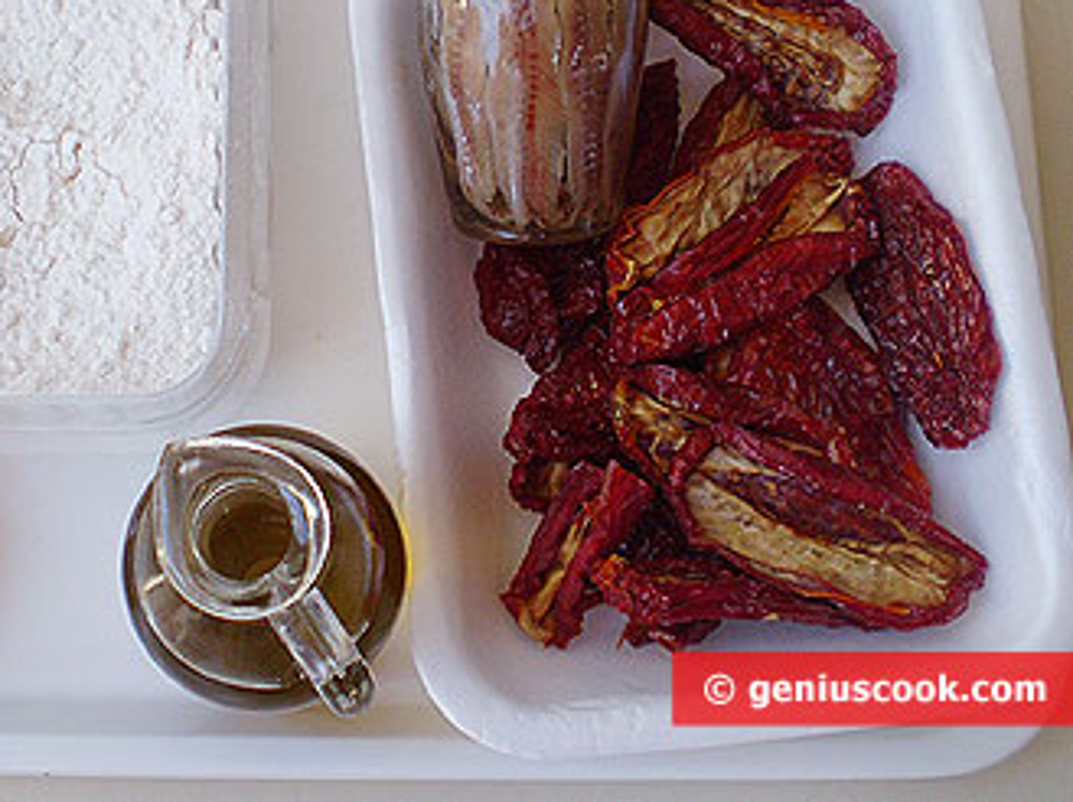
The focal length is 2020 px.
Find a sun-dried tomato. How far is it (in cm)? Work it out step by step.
Pixel: (820, 529)
Edges: (676, 464), (967, 598)
Size in the image = sqrt((967 - 676)**2 + (598 - 464)**2) = 320 px
True size ~ 6.7 cm
Distance = focal length * true size / size in the image = 2020 * 6.7 / 320 = 42.3 cm
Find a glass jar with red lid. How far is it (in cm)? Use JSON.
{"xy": [533, 24], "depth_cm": 42.9}
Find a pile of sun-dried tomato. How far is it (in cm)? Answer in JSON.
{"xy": [745, 343], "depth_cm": 44.9}
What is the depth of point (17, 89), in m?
0.465
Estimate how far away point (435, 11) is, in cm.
43.9
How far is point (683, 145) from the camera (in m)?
0.471
